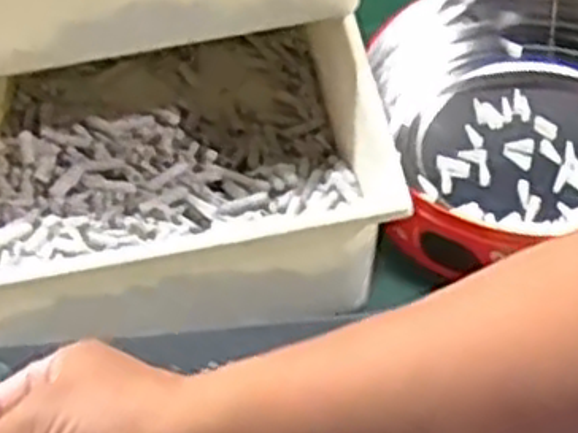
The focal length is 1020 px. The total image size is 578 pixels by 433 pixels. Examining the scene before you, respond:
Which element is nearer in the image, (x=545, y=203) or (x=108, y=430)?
(x=108, y=430)

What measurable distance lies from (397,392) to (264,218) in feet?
0.928

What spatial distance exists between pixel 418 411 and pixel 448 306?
35 mm

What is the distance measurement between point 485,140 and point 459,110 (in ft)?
0.098

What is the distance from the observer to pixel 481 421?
338 mm

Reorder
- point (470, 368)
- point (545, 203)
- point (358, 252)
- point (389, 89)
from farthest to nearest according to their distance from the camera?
point (389, 89), point (545, 203), point (358, 252), point (470, 368)

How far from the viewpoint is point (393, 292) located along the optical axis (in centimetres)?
64.9

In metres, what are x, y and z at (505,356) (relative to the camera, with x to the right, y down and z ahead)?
(0.071, 0.046, 0.331)

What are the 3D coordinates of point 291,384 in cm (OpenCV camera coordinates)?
(0.1, 5.7, 35.0)

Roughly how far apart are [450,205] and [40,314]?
268mm

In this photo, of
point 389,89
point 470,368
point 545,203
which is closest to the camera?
point 470,368

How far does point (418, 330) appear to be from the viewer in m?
0.340

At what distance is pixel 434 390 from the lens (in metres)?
0.336

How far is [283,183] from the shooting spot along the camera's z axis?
0.639m

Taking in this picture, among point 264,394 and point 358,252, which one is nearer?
point 264,394

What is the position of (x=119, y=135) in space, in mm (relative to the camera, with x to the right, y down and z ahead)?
(-117, -57, 722)

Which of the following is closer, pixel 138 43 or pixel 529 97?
pixel 138 43

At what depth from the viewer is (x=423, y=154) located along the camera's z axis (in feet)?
2.243

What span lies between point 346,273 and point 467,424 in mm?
260

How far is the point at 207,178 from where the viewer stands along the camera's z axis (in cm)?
66.0

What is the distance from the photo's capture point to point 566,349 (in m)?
0.326

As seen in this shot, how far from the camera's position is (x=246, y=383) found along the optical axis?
0.356 metres

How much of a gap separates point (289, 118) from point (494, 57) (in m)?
0.158
